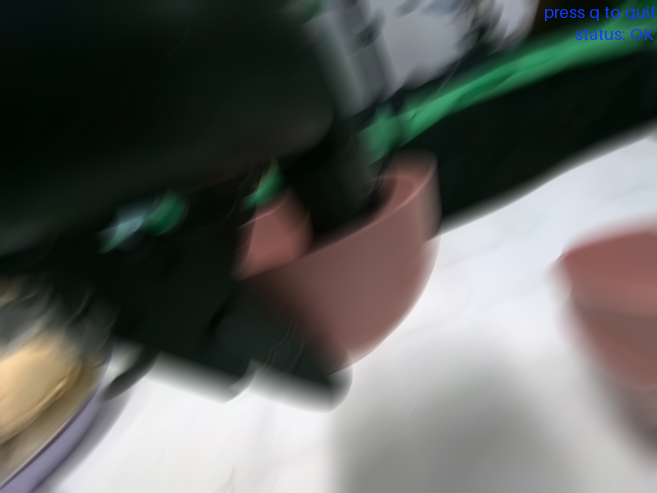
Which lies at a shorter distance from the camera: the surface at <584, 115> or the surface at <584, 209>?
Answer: surface at <584, 209>
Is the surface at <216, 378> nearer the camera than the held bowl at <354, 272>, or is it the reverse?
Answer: surface at <216, 378>
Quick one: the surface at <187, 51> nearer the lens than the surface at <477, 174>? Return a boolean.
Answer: True
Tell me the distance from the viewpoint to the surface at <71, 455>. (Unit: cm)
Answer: 35.3
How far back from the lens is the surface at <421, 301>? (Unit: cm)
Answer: 35.1
